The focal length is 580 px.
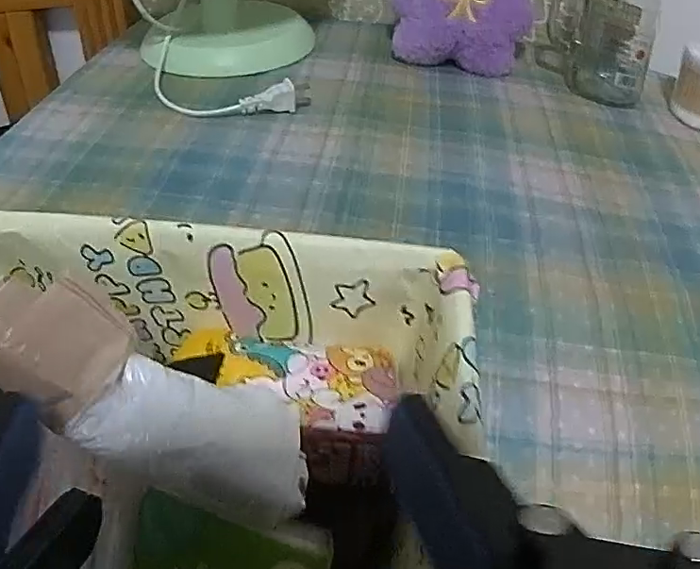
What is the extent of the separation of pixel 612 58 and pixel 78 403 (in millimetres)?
520

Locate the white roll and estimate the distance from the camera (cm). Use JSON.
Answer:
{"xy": [198, 434], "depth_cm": 13.1}

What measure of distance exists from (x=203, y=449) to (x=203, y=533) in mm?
24

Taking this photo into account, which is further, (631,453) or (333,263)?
(631,453)

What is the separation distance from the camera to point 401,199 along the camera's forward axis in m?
0.365

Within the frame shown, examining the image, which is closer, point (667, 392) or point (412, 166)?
point (667, 392)

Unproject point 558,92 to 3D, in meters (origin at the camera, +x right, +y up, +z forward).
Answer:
(0.206, 0.175, 0.508)

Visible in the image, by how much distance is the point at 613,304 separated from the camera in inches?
12.31

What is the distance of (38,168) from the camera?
14.41 inches

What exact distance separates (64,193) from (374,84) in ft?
0.905

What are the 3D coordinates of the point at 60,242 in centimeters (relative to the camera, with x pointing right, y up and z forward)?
(-9.7, 1.4, 17.8)

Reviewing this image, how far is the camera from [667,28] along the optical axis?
0.543 metres

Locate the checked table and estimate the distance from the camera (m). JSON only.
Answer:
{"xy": [641, 217], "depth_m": 0.375}

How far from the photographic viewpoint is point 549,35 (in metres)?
0.576

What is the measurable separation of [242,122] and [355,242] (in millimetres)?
281

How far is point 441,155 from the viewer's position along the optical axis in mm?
407

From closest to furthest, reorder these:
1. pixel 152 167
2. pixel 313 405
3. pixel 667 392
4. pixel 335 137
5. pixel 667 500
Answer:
pixel 313 405 → pixel 667 500 → pixel 667 392 → pixel 152 167 → pixel 335 137

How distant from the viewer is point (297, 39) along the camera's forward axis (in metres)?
0.518

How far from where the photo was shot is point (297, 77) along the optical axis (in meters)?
0.483

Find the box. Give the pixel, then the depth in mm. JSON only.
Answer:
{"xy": [443, 349], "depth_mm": 161}
